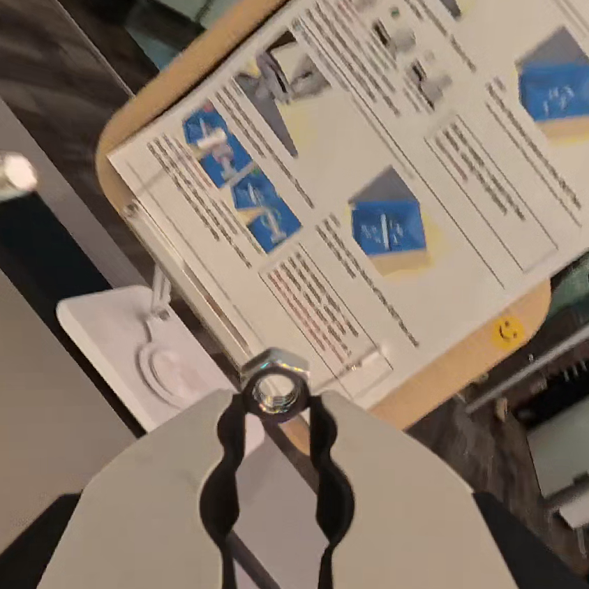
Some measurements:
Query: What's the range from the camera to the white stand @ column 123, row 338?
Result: ~22.4 inches
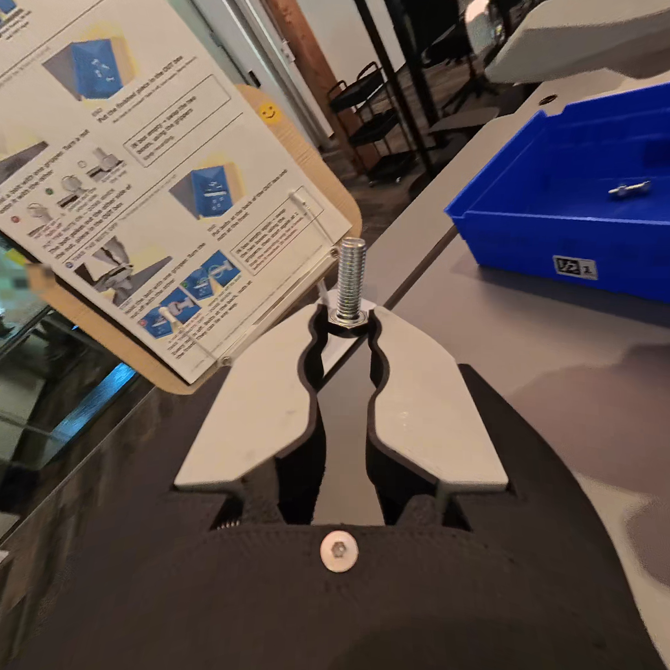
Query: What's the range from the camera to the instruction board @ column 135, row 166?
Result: ~13.7 inches
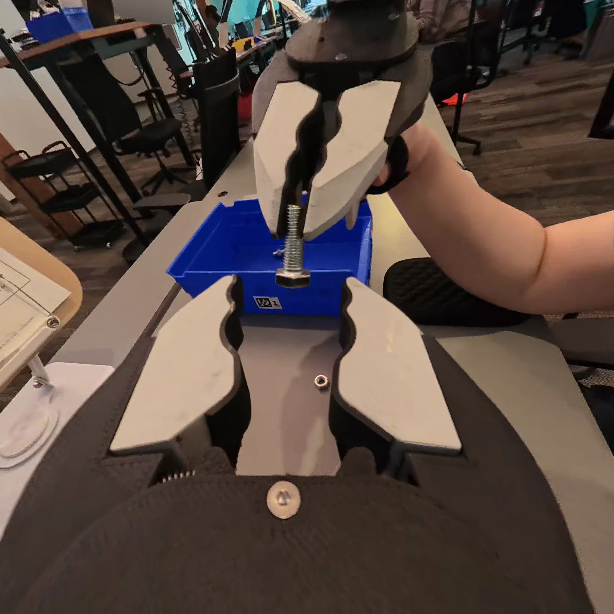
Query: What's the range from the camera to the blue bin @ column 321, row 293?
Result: ~15.7 inches
